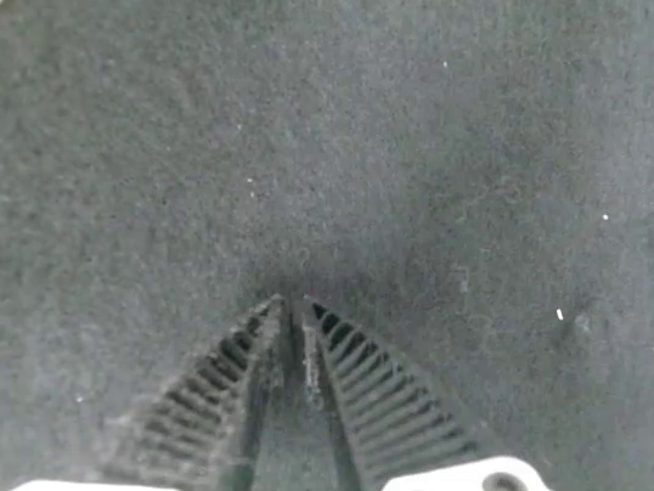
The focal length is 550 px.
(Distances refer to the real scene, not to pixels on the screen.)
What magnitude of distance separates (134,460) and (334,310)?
0.05 meters

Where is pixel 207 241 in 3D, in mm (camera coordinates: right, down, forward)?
(-28, -1, 130)

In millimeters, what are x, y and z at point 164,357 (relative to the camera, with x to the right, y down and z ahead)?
(-38, 26, 130)

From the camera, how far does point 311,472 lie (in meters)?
0.14

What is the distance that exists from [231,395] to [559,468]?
4.03 inches

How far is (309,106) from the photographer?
13.2cm

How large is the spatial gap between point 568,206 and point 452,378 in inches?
2.18

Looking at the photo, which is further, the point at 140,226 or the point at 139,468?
the point at 140,226

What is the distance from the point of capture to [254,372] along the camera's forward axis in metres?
0.10

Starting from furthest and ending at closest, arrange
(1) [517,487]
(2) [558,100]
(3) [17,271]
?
1. (2) [558,100]
2. (3) [17,271]
3. (1) [517,487]

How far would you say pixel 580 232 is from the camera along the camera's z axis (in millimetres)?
148

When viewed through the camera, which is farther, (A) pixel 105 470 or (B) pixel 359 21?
(B) pixel 359 21

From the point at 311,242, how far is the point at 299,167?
1.8 cm

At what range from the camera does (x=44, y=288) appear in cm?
12.4

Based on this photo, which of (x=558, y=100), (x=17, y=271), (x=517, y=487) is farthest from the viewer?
(x=558, y=100)

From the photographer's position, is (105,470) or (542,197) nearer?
(105,470)

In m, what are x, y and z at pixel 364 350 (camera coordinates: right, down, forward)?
(0.007, 0.021, 0.109)

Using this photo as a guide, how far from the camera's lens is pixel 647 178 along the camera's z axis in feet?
0.50

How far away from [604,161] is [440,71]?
5.2 cm

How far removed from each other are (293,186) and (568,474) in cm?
10.8

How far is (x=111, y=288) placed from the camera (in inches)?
4.98

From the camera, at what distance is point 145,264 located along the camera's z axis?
0.13m

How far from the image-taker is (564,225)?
0.482ft
